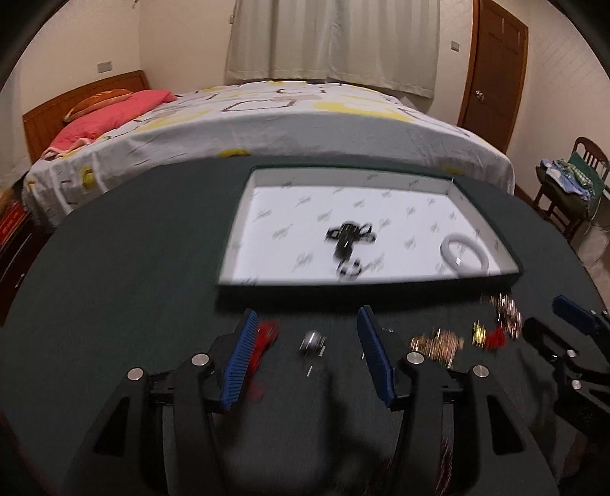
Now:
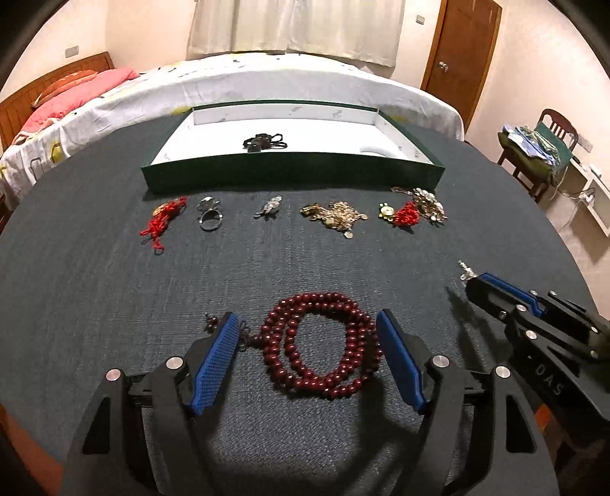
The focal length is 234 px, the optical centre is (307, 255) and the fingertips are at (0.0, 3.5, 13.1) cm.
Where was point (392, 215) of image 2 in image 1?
[483, 340]
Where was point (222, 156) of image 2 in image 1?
[313, 287]
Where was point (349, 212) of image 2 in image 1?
[449, 344]
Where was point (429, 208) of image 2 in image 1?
[511, 321]
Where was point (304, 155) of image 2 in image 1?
[406, 285]
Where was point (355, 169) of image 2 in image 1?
[450, 286]
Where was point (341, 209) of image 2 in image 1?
[443, 341]
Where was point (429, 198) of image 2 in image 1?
[510, 308]
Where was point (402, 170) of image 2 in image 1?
[489, 279]
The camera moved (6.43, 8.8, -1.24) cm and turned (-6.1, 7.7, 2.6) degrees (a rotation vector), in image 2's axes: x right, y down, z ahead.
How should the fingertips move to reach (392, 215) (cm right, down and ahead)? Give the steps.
Match in image 1: (483, 340)
Lens distortion: too large to triangulate
Depth by eye ≈ 20.0 cm
Right of the camera ≈ 7.6 cm
Down from the camera ≈ -3.6 cm
From the fingertips = (right, down, depth) - fingertips = (7.6, -3.6, 20.0) - (0.0, 3.5, 13.1) = (7.6, -7.1, 6.9) cm
Would the fingertips close on that exact spot? no
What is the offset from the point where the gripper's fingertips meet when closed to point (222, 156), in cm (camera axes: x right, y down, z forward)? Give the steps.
Match in image 1: (313, 287)
Lens distortion: too large to triangulate
Depth by eye ≈ 18.0 cm
Right of the camera ≈ -7.4 cm
Down from the camera ≈ -8.6 cm
From the fingertips = (right, down, depth) - fingertips = (-7.4, -8.6, 18.0) - (0.0, 3.5, 13.1) = (-7.4, -12.1, 4.9) cm
Would the fingertips close on that exact spot? no
